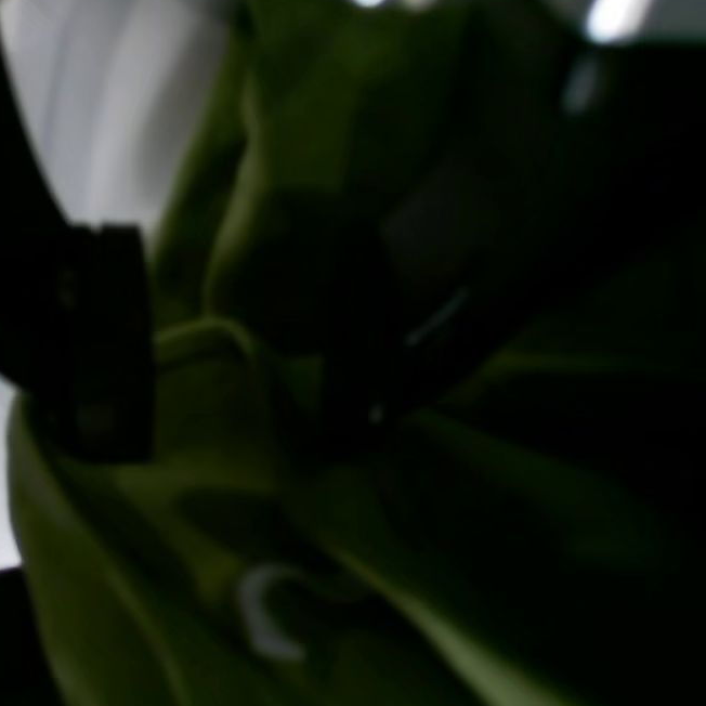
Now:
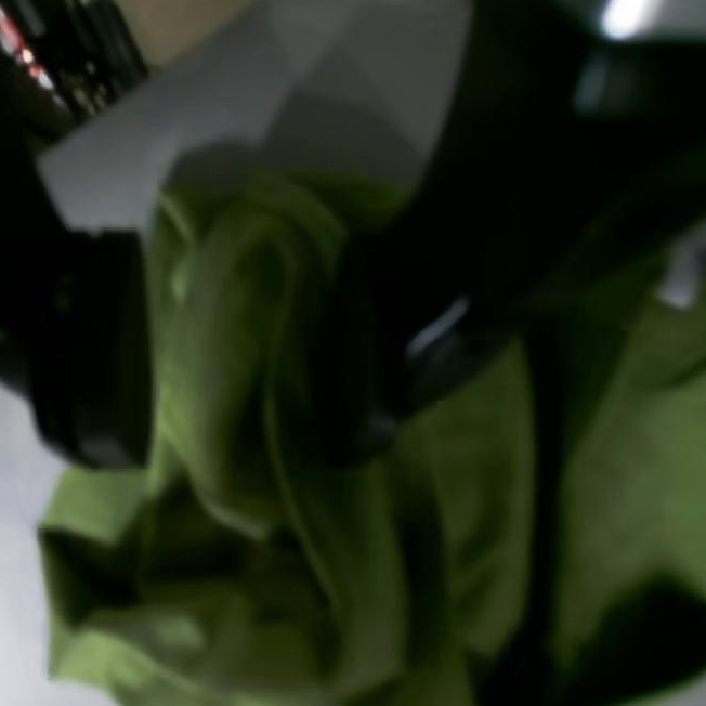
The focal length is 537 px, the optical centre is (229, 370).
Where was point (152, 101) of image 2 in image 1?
out of view
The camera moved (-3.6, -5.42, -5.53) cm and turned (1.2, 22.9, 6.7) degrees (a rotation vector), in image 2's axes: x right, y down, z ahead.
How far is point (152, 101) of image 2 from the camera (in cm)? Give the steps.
In image 1: out of view, so can't triangulate
Depth by eye ≈ 17.0 cm
